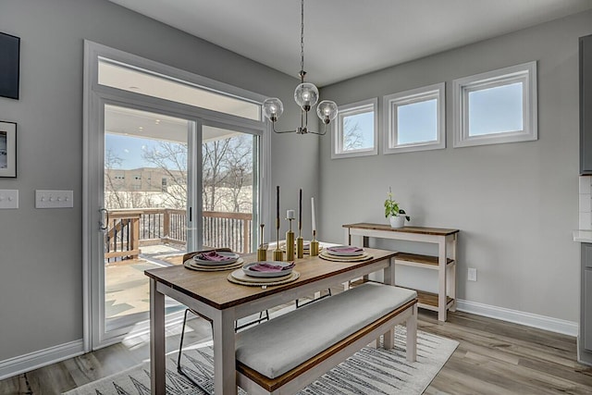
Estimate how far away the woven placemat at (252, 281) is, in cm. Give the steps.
Edges: (227, 277), (297, 279)
Real size: about 35.2 cm
Apparent size = sqrt((297 - 227)^2 + (279 - 277)^2) = 70 px
Focal length: about 320 px
Depth = focal length * real size / apparent size = 320 * 35.2 / 70 = 160.9 cm
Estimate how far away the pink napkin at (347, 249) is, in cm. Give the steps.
Edges: (326, 249), (363, 249)
Real size: about 27.0 cm
Apparent size = 363 - 326 = 37 px
Depth = focal length * real size / apparent size = 320 * 27.0 / 37 = 233.5 cm
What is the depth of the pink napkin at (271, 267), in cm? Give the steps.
Edges: (248, 267), (294, 265)
Real size: about 25.3 cm
Apparent size = sqrt((294 - 248)^2 + (267 - 265)^2) = 46 px
Depth = focal length * real size / apparent size = 320 * 25.3 / 46 = 176.0 cm
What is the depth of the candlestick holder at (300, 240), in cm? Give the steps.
Edges: (300, 226), (299, 258)
Real size: about 23.3 cm
Apparent size = sqrt((300 - 299)^2 + (258 - 226)^2) = 32 px
Depth = focal length * real size / apparent size = 320 * 23.3 / 32 = 233.0 cm
